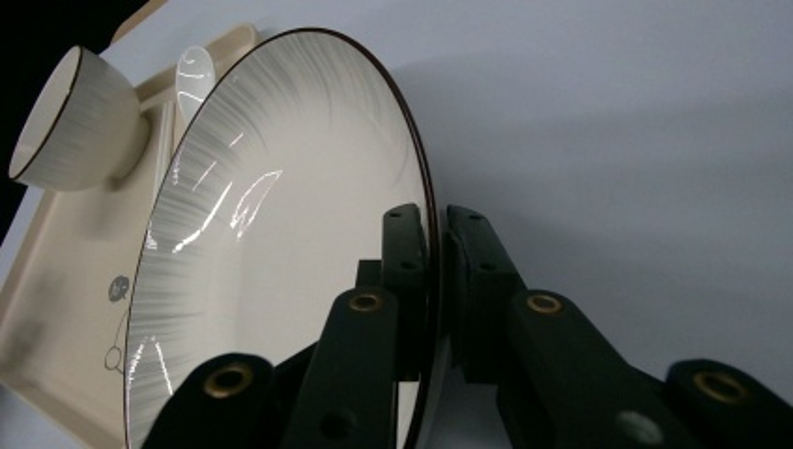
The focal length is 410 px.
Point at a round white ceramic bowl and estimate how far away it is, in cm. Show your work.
Pixel: (81, 144)
Opposite edges: (57, 190), (117, 70)
Span in pixels = √((117 - 57)² + (190 - 70)²) = 134 px
Physical span ≈ 10.2 cm
Depth = focal length × physical span / span in pixels = 410 × 10.2 / 134 = 31.2 cm
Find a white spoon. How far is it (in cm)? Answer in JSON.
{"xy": [197, 64], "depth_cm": 27.3}
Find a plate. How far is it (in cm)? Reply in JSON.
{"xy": [238, 208], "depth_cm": 21.5}
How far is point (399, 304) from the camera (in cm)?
7.6
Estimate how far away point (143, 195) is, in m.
0.309
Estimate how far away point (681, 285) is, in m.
0.099
